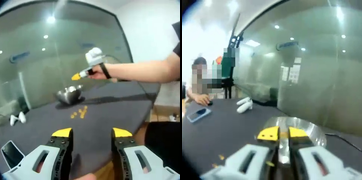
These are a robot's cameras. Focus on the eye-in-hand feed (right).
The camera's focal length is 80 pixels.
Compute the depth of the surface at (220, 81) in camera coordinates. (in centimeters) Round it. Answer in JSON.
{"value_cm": 69}
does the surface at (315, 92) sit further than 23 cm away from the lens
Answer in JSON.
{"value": true}
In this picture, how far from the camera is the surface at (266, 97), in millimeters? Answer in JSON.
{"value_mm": 793}
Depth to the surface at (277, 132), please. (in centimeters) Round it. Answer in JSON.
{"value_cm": 9}
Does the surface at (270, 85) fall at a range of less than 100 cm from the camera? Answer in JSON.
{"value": true}
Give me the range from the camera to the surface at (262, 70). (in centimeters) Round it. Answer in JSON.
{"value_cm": 86}
